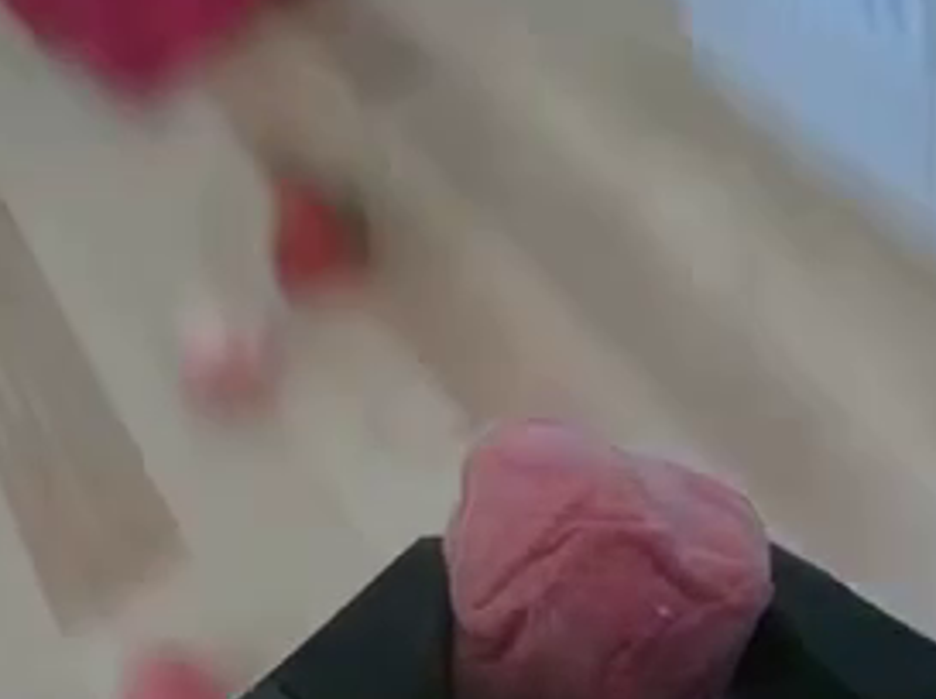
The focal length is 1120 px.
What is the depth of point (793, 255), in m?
0.331
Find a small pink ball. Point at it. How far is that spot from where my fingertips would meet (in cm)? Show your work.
Where the fingertips would meet: pixel (584, 572), depth ≈ 10.9 cm
Small pink ball: pixel (224, 347), depth ≈ 34.7 cm
Ahead = object depth - fingertip depth = 34.7 - 10.9 = 23.8 cm
Right of the fingertips ≈ -8.9 cm
Down from the fingertips ≈ -2.9 cm
Distance = √(ahead² + right² + down²) = √(23.8² + (-8.9)² + (-2.9)²) = 25.6 cm
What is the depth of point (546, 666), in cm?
8.8
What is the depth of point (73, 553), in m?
0.349
